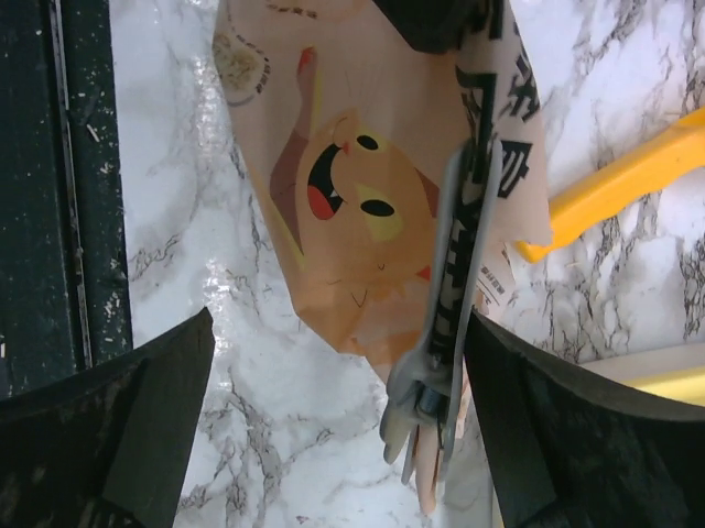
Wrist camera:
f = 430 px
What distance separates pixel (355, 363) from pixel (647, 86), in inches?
10.0in

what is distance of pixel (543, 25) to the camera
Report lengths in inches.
9.9in

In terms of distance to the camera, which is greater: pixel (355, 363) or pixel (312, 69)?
pixel (355, 363)

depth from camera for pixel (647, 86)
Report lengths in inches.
10.4in

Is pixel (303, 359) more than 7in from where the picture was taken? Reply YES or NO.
YES

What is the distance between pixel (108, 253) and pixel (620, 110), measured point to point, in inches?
13.1in

